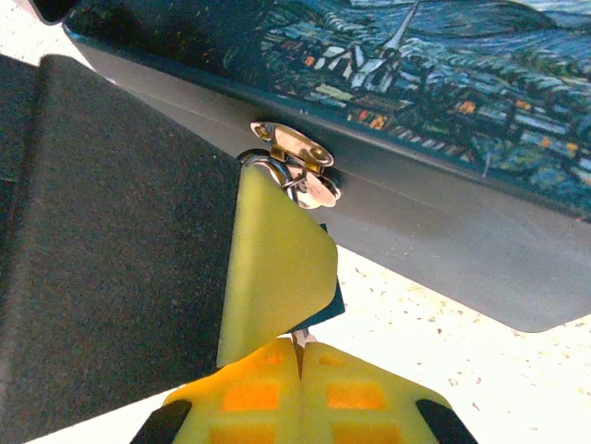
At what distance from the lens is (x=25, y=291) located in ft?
0.16

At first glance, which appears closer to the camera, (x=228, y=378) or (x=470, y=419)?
(x=228, y=378)

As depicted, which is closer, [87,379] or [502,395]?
[87,379]

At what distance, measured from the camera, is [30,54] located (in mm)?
273

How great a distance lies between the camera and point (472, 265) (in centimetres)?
11.1

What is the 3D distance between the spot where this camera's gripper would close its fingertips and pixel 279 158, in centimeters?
5.5

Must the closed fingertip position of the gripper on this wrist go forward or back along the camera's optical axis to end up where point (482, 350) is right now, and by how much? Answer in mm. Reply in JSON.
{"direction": "forward", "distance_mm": 57}

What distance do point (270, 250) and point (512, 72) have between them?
6.5 cm

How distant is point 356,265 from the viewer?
172 mm

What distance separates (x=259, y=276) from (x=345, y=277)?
115 millimetres

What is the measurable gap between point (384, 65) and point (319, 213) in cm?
6.2

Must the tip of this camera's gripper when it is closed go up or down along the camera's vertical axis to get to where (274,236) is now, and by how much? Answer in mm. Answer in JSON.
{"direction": "up", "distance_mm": 33}

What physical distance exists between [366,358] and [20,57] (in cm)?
32.9

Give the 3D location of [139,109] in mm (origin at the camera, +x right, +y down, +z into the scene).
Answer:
(-24, -18, 55)

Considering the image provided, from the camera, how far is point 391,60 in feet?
0.29

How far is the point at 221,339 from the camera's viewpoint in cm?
5.9

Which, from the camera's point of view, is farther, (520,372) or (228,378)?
(520,372)

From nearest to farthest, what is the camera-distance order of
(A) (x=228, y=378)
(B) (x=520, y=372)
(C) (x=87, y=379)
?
(C) (x=87, y=379) → (A) (x=228, y=378) → (B) (x=520, y=372)

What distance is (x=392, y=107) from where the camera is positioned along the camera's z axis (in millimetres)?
83

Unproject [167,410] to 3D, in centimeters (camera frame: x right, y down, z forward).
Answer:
(-2.2, 3.2, 6.1)

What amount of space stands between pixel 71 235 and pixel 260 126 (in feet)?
0.20

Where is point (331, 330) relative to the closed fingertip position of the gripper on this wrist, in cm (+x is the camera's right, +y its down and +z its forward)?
(1.5, 1.5, 7.7)

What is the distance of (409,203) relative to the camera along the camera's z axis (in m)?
0.10

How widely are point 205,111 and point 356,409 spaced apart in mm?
91

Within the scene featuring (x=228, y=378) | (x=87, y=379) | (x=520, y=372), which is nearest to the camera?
(x=87, y=379)

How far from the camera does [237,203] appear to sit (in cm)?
6.1

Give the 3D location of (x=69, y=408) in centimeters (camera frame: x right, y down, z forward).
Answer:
(-3.2, 2.6, 5.0)
